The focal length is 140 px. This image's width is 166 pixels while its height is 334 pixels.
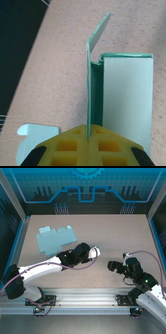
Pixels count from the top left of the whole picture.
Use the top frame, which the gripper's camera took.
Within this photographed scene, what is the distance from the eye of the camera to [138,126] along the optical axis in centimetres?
10.1

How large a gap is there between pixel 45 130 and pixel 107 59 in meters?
0.36

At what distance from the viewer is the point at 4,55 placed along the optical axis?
50.5 cm

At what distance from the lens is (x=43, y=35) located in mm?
543

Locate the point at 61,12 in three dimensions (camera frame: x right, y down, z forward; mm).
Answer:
(-81, -266, 505)

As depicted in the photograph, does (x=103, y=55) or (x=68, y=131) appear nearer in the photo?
(x=68, y=131)

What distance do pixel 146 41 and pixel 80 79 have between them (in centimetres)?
18.5

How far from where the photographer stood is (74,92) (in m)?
0.37

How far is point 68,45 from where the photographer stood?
1.418 feet

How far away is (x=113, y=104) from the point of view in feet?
0.33

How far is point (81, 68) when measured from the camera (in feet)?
1.22

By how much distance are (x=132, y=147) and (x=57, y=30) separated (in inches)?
19.64

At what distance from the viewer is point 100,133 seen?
7.6 centimetres

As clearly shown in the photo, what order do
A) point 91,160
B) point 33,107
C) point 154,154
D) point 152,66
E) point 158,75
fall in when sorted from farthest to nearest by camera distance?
point 33,107 > point 158,75 > point 154,154 > point 152,66 > point 91,160

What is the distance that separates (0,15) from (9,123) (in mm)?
400

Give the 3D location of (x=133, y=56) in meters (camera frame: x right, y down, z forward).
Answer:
(0.039, -0.020, 0.103)

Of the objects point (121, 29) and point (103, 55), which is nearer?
point (103, 55)
